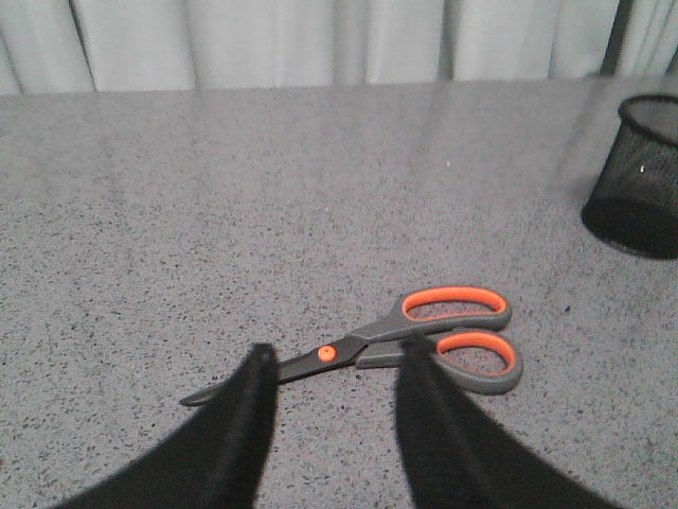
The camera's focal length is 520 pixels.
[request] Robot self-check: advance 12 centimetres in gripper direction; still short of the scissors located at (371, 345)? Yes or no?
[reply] Yes
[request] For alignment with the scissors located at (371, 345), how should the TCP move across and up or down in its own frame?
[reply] Right: 0.8 inches / down: 3.8 inches
